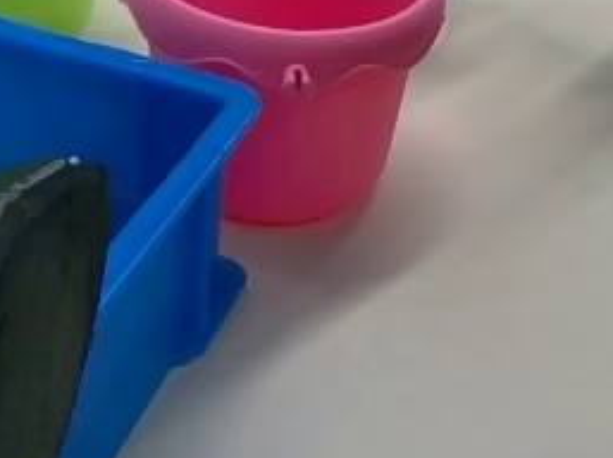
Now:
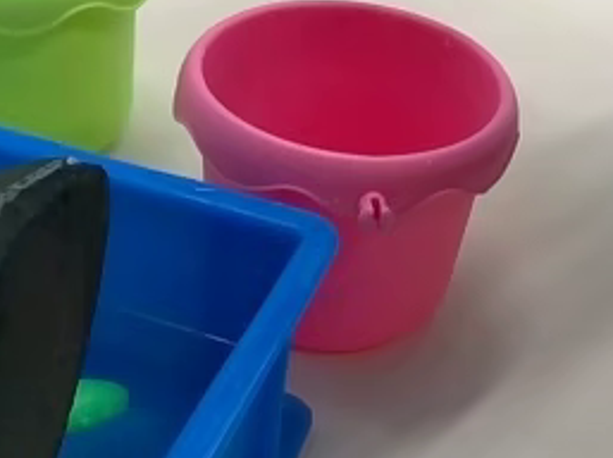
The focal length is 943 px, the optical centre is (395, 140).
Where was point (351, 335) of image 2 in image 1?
[288, 206]
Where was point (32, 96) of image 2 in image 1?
out of view
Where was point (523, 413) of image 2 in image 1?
[449, 281]
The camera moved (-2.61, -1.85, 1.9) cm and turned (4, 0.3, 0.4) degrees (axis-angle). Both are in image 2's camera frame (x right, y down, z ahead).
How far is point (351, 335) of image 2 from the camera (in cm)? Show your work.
Same point in image 1: (288, 206)
Lens distortion: small
Corrected for the turn = (288, 206) rotated by (-4, -0.3, -0.4) degrees = (283, 273)
Shift in x = 283 − 351 = -68 px
Pixels from centre = 283 − 395 = -112 px
Depth = (focal length × move right − pixels from centre × move ahead) ÷ shift = (943 × (-2.61) − (-112) × 1.9) ÷ (-68) = (-2461.23 − (-212.8)) ÷ (-68) = -2248.43 ÷ (-68) = 33.1 cm
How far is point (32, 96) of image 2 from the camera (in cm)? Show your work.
Same point in image 1: out of view, so can't triangulate
Estimated depth ≈ 37.7 cm
